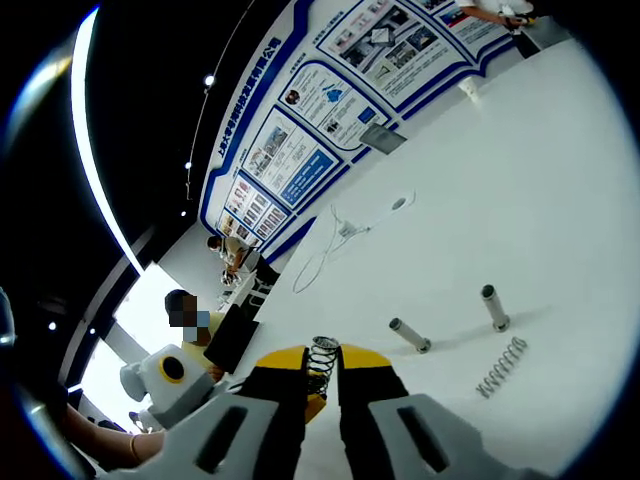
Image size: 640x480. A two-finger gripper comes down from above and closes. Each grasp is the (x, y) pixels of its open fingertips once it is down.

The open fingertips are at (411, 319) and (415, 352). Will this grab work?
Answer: Yes

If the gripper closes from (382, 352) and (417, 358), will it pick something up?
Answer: No

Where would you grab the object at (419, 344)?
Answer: [[395, 343], [428, 328]]

